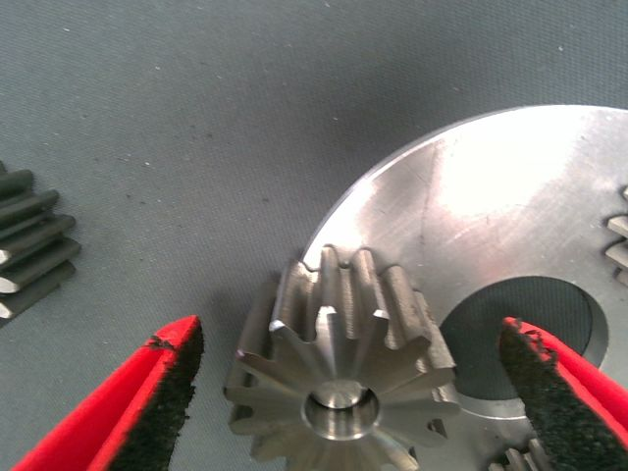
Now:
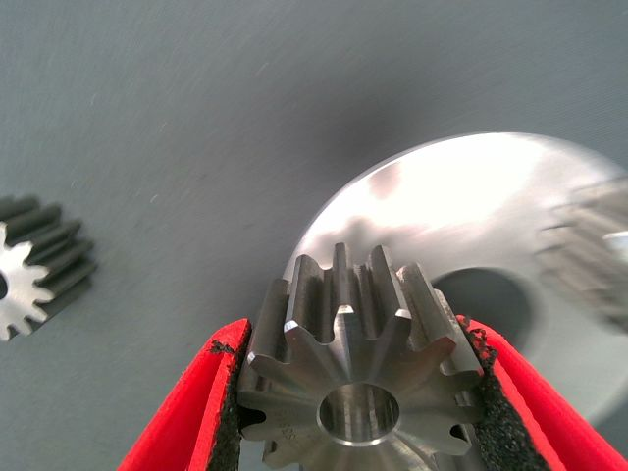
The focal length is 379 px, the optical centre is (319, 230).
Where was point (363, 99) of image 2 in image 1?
[423, 28]
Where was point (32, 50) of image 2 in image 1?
out of view
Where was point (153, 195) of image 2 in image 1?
[147, 159]
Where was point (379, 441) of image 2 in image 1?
moved
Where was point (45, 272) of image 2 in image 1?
[5, 256]
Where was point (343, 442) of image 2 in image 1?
moved
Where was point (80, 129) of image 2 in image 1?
[52, 70]
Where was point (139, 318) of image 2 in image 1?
[134, 313]
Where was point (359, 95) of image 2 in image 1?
[418, 23]
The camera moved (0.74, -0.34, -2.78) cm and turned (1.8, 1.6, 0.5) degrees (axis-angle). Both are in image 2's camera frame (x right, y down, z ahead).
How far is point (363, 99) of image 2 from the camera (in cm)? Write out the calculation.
Same point in image 1: (423, 28)
Lens distortion: small
Without the rotation = (423, 28) rotated by (-1.8, -1.6, -0.5) degrees = (408, 44)
Shift in y = 44 - 99 = -55 px
Pixels from centre = 44 - 230 = -186 px
Depth = (focal length * move down - pixels from centre * move ahead) / shift = (379 * (-0.34) - (-186) * (-2.78)) / (-55) = (-128.86 - 517.08) / (-55) = -645.94 / (-55) = 11.7 cm
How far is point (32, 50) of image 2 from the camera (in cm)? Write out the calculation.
Same point in image 1: out of view, so can't triangulate
Estimated depth ~ 11.1 cm
